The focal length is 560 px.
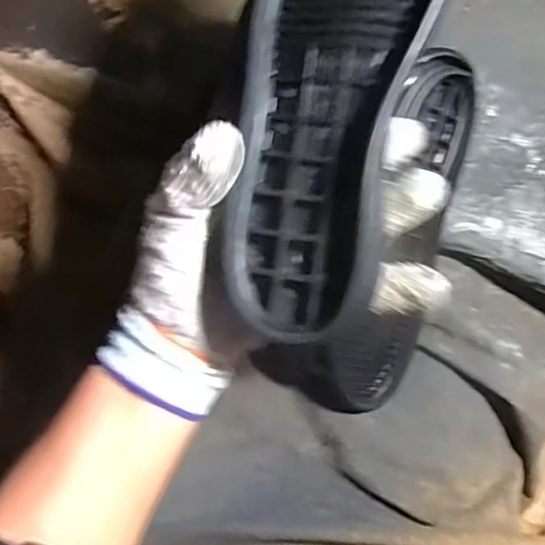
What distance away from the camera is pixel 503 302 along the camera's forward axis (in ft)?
1.636

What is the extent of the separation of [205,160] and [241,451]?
1.052 feet

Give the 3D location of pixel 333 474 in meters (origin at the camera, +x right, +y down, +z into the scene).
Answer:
(0.053, 0.165, 0.482)

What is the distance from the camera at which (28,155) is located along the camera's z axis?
59.8cm

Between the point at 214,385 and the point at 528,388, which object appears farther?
the point at 528,388

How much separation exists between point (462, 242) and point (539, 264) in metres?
0.067

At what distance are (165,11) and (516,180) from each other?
1.263 feet

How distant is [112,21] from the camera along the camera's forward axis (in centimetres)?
56.0

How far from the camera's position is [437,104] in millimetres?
431

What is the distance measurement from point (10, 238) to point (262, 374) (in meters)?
0.296

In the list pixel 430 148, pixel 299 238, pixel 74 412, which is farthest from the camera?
pixel 430 148

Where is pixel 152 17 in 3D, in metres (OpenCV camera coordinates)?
(-0.120, -0.260, 0.556)

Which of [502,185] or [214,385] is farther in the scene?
[502,185]

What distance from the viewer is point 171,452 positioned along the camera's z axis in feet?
1.084

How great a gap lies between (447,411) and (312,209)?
0.859 ft

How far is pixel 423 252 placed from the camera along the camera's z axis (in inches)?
18.04

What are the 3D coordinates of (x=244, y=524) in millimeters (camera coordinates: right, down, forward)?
(-19, 196, 473)

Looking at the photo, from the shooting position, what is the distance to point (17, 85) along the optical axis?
56.7 cm

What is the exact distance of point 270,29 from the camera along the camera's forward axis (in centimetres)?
29.2

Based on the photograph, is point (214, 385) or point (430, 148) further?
point (430, 148)

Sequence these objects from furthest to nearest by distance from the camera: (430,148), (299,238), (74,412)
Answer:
(430,148) > (74,412) > (299,238)

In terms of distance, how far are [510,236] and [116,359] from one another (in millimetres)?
328

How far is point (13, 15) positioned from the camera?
580mm
